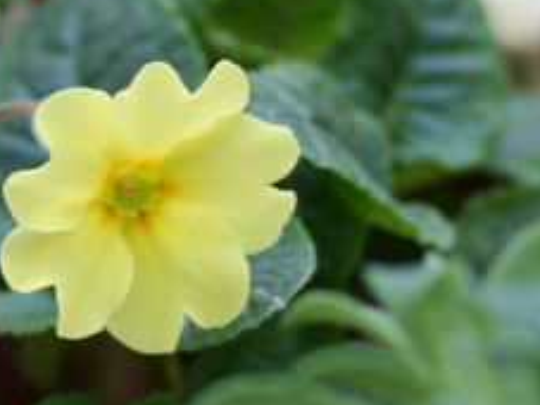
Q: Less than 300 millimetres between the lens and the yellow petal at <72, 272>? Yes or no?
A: Yes.
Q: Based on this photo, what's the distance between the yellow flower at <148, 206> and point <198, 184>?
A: 5 millimetres.
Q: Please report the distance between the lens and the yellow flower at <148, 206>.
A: 177 millimetres.
